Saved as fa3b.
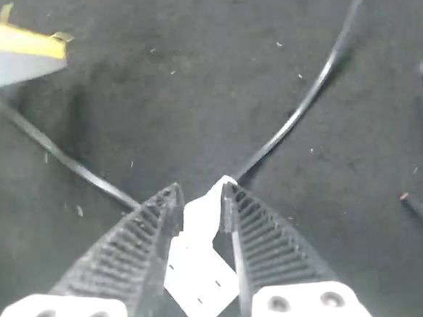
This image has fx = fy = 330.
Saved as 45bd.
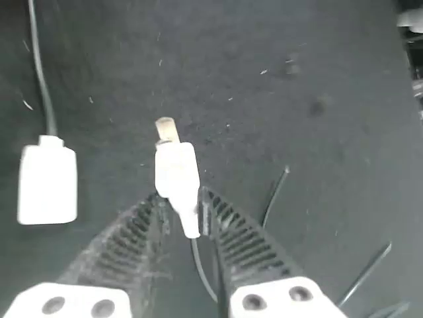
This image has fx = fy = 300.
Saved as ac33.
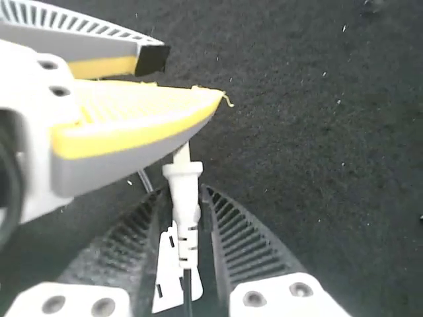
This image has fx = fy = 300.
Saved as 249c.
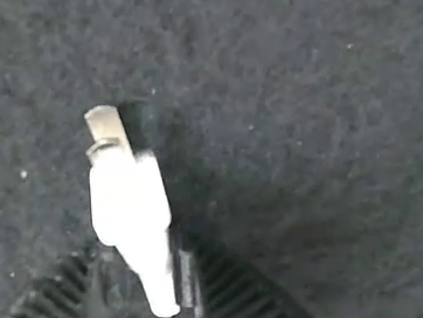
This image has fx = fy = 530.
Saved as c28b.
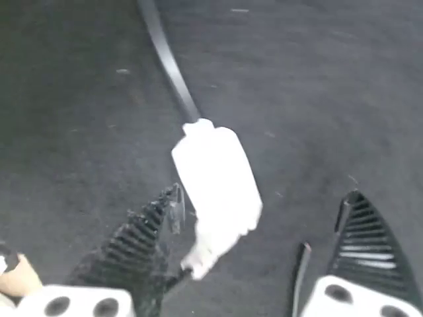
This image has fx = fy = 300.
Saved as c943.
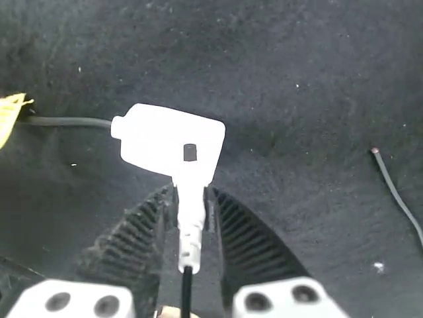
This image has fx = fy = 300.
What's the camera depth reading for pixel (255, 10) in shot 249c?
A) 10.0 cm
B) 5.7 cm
A)
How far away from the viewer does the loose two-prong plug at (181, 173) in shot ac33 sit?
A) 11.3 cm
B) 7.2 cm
A)
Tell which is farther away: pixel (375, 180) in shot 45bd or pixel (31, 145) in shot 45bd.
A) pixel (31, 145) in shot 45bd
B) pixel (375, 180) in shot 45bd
B)
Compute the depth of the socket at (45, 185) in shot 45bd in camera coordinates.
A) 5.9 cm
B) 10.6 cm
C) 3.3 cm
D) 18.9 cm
D)
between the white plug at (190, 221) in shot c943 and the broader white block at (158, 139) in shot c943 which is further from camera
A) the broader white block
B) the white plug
A)
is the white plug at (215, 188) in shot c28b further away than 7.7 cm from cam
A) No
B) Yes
B)
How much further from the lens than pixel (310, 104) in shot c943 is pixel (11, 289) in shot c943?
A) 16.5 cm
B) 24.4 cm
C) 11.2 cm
C)
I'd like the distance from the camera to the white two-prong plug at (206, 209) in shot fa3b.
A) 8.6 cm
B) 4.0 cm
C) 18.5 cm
C)
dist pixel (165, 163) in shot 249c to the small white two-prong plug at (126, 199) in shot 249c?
1.4 cm.
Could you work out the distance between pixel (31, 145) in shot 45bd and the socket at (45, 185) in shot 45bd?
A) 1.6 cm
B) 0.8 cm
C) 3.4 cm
C)
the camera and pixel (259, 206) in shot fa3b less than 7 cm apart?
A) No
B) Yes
A)
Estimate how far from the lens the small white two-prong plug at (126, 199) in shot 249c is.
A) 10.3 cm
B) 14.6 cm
A)
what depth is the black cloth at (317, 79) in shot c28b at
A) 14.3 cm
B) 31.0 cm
A)
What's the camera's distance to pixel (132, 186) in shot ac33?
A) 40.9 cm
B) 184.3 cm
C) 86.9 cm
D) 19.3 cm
D)
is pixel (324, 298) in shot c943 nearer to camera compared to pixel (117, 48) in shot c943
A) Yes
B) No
A)
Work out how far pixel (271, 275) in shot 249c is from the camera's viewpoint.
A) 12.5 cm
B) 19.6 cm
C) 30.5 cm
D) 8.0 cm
A)
